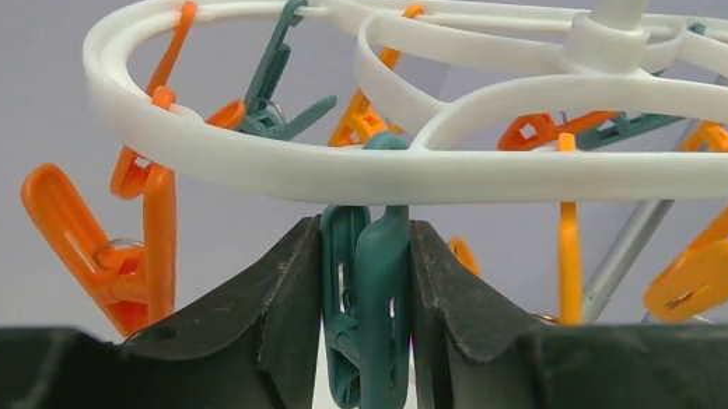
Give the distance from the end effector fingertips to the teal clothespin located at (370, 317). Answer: 3.3 centimetres
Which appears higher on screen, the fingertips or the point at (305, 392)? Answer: the fingertips
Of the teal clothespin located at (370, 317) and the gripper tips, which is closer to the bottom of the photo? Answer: the teal clothespin located at (370, 317)
